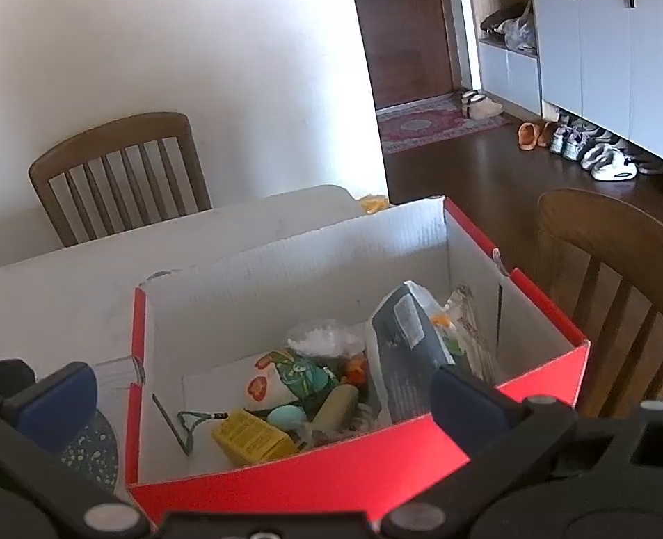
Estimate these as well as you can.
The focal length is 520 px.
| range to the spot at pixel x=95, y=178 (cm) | 127.3 |
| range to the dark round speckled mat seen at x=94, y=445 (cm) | 40.8 |
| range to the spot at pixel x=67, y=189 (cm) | 124.4 |
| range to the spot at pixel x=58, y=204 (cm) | 121.8 |
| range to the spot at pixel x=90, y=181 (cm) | 125.7 |
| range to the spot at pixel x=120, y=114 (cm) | 125.6 |
